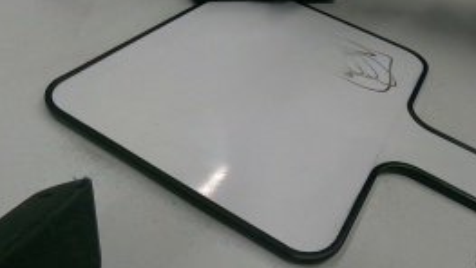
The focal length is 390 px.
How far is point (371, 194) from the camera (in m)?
0.19
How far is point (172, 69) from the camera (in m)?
0.22
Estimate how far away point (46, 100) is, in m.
0.19
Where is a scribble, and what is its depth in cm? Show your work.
Position in the image: (370, 62)
Endpoints: (345, 59), (393, 78)
Apparent size = √((393 − 345)² + (78 − 59)²) = 52 px
True size ≈ 3.4 cm
Depth = focal length × true size / apparent size = 390 × 3.4 / 52 = 25.5 cm
